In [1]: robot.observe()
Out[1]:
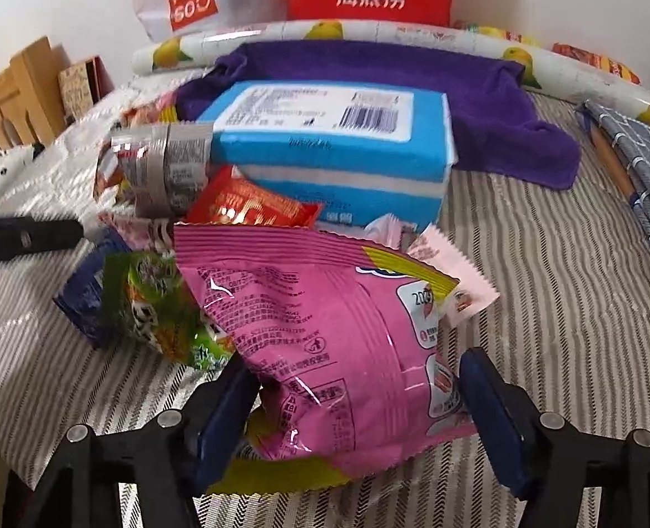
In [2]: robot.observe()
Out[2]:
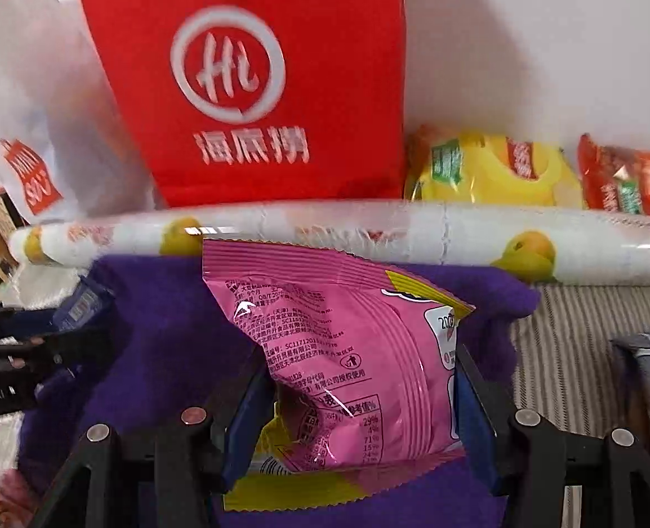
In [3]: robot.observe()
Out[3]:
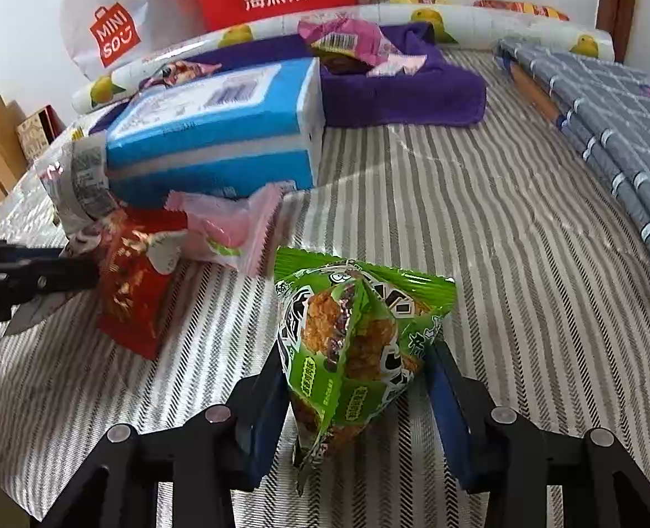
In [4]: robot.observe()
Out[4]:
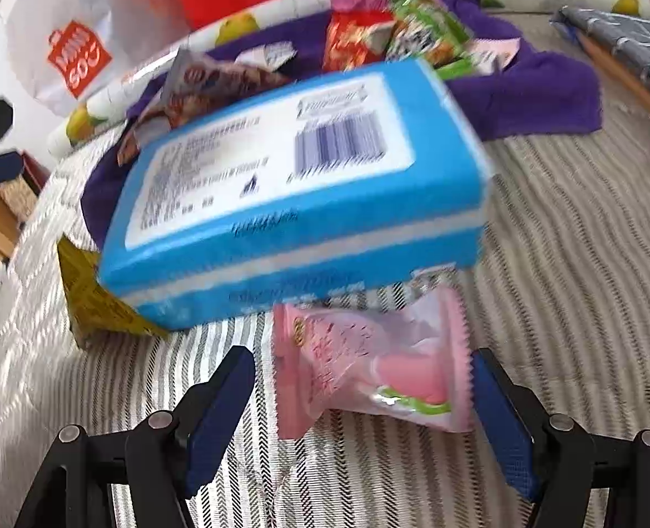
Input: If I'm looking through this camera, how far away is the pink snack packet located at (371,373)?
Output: roughly 0.103 m
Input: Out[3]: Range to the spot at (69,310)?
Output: roughly 0.173 m
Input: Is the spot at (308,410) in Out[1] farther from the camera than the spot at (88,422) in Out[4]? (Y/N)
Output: N
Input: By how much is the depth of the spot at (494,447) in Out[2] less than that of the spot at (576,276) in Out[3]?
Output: 0.074 m
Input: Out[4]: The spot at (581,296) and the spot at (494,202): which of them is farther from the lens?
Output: the spot at (494,202)
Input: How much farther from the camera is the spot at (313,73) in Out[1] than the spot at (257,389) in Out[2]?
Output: 0.278 m
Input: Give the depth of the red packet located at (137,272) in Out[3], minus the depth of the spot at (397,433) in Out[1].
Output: 0.050 m
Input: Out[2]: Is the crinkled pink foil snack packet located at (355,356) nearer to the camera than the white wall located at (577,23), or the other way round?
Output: the crinkled pink foil snack packet
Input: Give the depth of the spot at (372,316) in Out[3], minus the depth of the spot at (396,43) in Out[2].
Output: -0.074 m
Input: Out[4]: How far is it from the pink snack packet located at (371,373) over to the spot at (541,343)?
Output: roughly 0.069 m
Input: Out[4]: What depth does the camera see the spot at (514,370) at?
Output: roughly 0.109 m
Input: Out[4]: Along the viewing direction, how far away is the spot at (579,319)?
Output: roughly 0.109 m
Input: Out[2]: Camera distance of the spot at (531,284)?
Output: roughly 0.209 m
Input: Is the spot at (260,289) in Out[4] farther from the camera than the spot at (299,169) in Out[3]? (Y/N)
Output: N
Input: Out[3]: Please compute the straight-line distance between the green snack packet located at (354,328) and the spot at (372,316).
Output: roughly 0.009 m
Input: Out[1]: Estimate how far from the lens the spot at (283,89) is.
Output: roughly 0.207 m
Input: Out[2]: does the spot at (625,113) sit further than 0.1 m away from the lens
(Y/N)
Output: Y
